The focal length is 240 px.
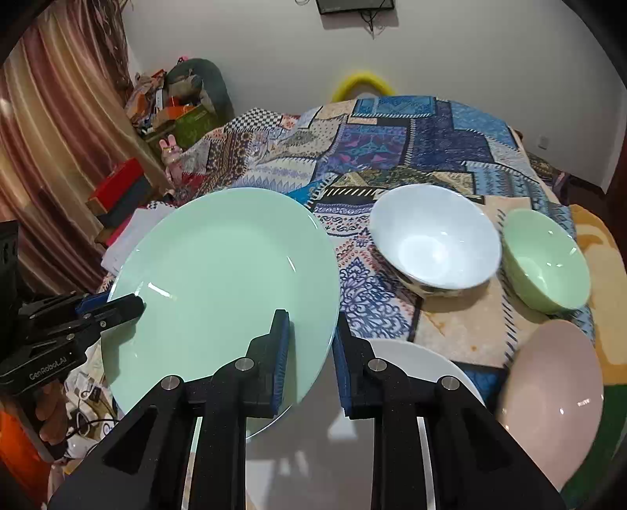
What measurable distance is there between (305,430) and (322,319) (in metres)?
0.126

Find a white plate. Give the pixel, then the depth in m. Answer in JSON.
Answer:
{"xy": [423, 361], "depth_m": 0.161}

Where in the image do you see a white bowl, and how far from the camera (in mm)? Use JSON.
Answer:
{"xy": [435, 239], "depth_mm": 252}

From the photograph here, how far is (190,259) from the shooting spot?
17.3 centimetres

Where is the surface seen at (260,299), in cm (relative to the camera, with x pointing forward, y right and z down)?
(14.3, -2.8, 2.3)

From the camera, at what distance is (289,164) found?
530mm

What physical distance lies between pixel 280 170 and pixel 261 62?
117.3 centimetres

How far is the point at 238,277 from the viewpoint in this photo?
15.6 centimetres

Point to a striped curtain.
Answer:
(59, 137)

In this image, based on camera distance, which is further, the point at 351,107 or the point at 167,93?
the point at 167,93

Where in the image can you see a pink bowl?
(557, 396)

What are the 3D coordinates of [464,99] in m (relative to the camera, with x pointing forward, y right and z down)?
(0.933, 0.897, -0.918)

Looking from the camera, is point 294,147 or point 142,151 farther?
point 142,151

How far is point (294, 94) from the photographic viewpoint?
4.112ft

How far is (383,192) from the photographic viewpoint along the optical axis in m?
0.314

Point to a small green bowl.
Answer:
(549, 263)

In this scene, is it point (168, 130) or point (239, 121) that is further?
point (168, 130)

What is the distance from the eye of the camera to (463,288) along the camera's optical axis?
16.6cm

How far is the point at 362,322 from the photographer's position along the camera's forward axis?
0.695 ft

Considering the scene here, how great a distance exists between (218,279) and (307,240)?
69 mm

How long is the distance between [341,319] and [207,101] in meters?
1.637

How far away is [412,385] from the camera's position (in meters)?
0.069
